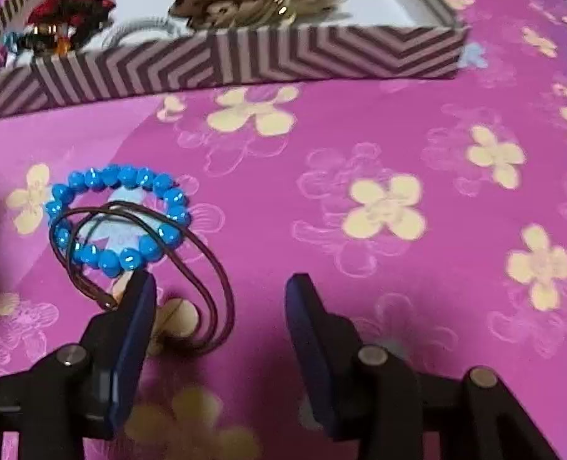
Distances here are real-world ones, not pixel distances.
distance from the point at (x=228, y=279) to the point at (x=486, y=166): 13.9 centimeters.
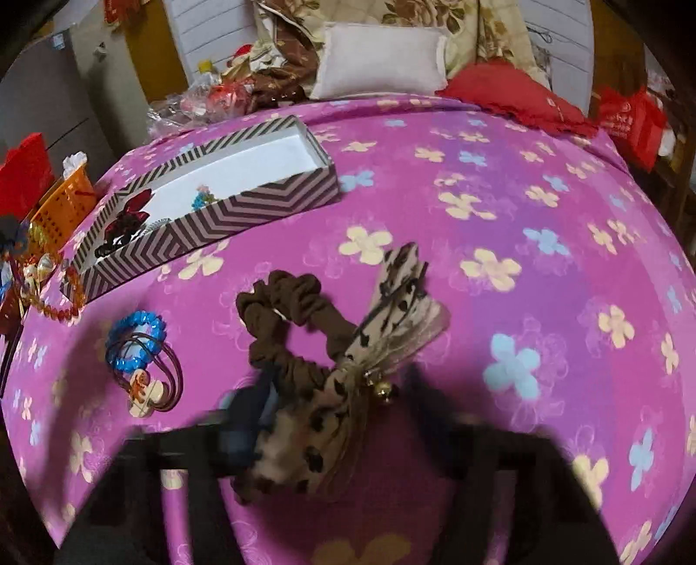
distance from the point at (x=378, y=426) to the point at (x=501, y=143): 39.8 centimeters.
